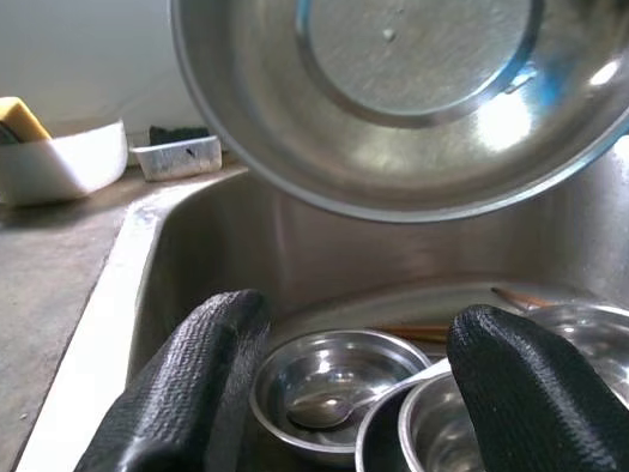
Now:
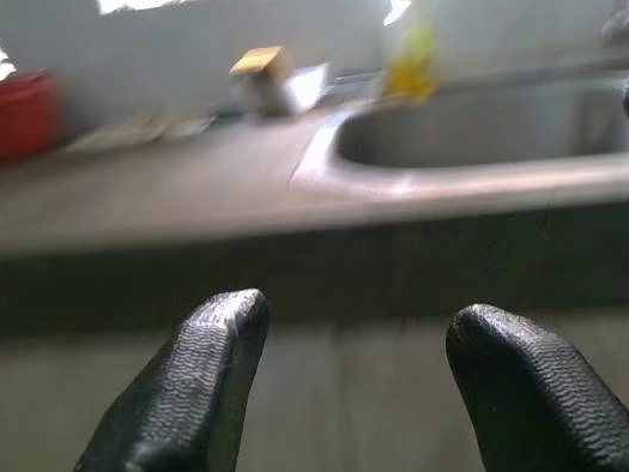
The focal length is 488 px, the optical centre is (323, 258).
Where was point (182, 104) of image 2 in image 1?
out of view
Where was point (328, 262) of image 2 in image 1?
out of view
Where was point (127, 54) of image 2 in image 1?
out of view
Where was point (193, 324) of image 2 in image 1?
on the gripper
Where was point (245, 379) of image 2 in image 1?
on the gripper
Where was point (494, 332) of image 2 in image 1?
on the gripper
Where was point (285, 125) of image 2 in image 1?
[53, 226]
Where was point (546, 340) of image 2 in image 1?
on the gripper
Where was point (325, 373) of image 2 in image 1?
out of view
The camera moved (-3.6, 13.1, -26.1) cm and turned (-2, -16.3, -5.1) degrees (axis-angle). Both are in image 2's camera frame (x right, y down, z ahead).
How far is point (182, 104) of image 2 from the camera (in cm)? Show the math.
Match in image 1: out of view, so can't triangulate
Depth ≈ 83.4 cm
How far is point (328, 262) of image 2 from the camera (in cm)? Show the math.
Match in image 1: out of view, so can't triangulate
Depth ≈ 29.6 cm
